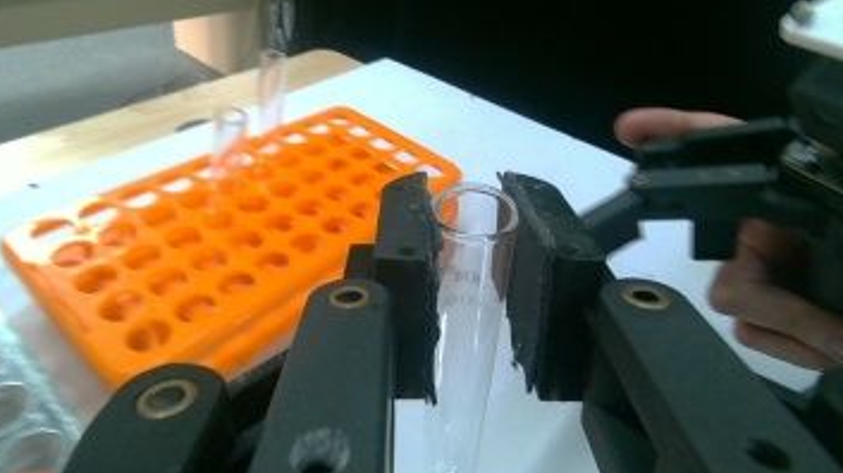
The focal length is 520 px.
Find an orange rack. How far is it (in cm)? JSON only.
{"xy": [173, 271], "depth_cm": 25.2}
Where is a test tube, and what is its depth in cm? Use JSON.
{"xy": [474, 209], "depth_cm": 10.1}
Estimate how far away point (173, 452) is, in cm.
5.2
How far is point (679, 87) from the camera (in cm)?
97.9
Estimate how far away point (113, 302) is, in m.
0.233
